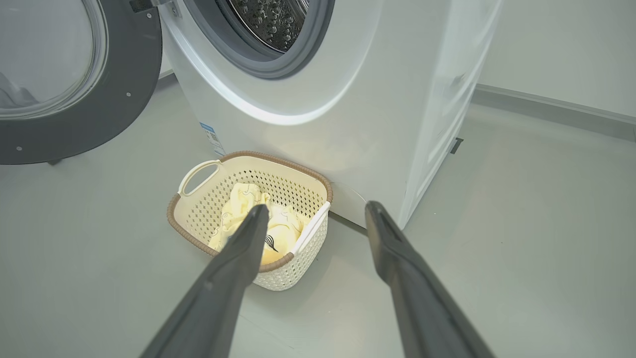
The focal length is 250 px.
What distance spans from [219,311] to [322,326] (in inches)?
16.46

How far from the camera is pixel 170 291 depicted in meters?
0.488

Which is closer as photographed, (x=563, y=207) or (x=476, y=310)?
(x=476, y=310)

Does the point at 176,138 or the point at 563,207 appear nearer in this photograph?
the point at 563,207

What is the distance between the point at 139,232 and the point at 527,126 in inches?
45.25

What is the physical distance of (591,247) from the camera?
1.522 feet

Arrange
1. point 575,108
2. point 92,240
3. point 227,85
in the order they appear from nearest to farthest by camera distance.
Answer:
point 227,85, point 92,240, point 575,108

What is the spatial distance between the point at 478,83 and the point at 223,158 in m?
0.814

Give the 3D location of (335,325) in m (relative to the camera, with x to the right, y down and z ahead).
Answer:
(0.031, 0.251, 0.418)

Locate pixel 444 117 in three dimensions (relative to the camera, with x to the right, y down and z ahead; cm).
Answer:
(20.2, -9.7, 38.7)

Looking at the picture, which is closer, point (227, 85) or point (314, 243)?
point (314, 243)

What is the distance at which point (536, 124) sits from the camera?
755 millimetres

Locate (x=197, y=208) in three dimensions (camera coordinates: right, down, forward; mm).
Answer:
(-249, 63, 509)

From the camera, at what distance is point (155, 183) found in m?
0.726

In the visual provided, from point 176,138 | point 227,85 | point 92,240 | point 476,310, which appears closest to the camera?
point 476,310

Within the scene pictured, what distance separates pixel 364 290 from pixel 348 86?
1.168ft

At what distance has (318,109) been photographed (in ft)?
1.270

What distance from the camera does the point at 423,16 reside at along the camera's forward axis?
0.723 ft

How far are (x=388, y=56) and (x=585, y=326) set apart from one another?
533 mm

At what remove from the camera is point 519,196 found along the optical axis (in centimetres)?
57.1

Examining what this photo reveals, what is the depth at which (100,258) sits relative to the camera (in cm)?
55.8

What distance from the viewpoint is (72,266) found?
0.550m

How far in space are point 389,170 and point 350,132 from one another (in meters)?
0.083
